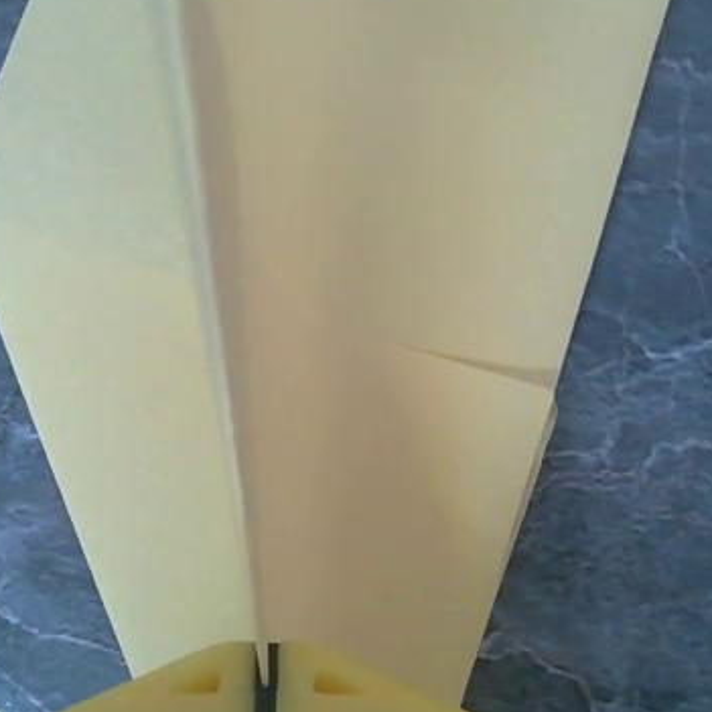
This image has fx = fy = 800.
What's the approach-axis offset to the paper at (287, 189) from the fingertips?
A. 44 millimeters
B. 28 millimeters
A.
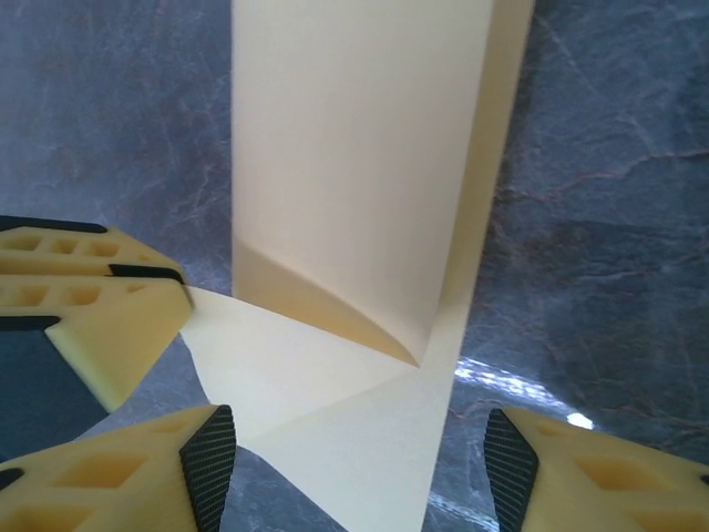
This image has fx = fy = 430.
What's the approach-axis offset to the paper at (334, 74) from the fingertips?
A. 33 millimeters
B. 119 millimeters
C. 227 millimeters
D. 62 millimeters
D.
